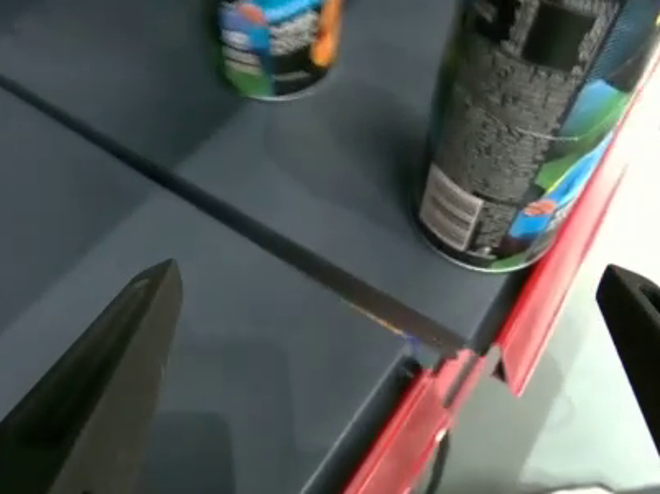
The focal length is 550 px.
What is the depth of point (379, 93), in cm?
28.4
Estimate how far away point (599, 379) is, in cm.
119.0
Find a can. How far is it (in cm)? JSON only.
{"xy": [545, 60], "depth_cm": 15.2}
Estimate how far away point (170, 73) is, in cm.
28.5
